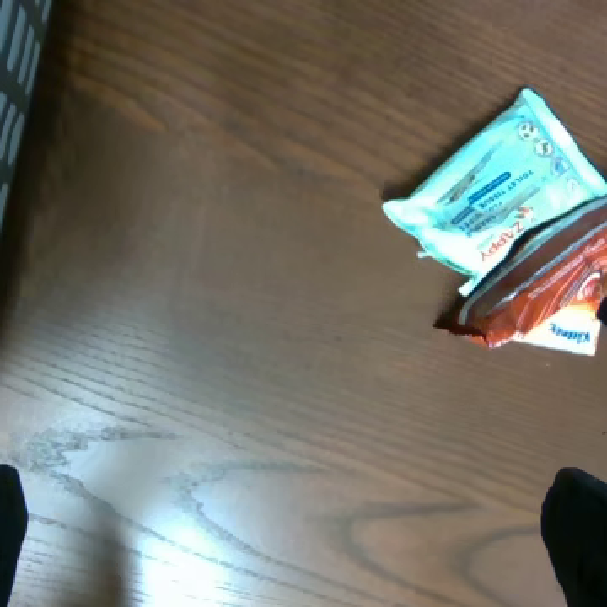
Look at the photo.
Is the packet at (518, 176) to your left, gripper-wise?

No.

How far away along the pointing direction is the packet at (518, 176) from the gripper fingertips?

26.9 cm.

